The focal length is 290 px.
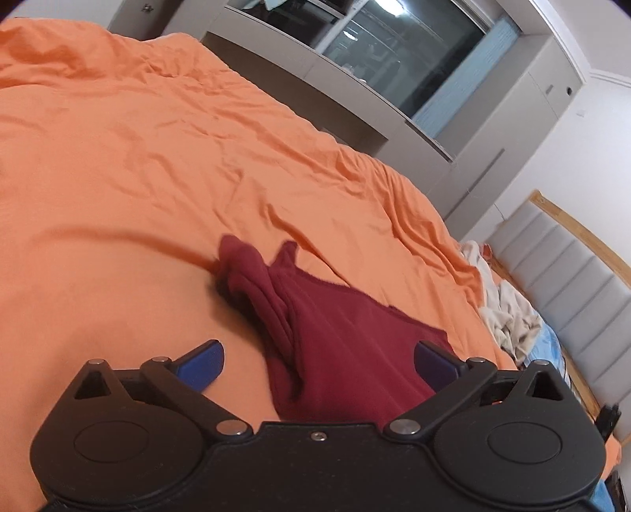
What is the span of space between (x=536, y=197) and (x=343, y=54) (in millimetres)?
1921

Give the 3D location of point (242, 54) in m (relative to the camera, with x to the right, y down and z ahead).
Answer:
(-0.489, -1.353, 1.423)

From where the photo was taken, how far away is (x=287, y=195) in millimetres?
608

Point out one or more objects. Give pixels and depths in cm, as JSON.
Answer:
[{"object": "dark red garment", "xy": [335, 339], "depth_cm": 21.2}, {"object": "orange bed cover", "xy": [158, 166], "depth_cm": 36.9}]

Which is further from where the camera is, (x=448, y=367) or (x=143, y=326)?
(x=143, y=326)

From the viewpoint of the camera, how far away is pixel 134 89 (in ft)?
1.628

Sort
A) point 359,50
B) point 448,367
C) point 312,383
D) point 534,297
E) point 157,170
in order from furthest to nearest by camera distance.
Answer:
point 359,50, point 534,297, point 157,170, point 312,383, point 448,367

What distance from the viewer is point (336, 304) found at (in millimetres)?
366

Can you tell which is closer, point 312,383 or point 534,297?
point 312,383

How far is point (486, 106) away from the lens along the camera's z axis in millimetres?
1698

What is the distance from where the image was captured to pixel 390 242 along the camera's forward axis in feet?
2.761

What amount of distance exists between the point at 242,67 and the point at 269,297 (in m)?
1.901

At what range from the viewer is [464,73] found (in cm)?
181.7

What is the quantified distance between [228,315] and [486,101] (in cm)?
240.2

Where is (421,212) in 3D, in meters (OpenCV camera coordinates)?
(0.354, -0.207, 0.984)

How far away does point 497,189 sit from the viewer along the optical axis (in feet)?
6.407

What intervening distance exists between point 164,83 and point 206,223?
0.648m

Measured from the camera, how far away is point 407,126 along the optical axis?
168.2 centimetres
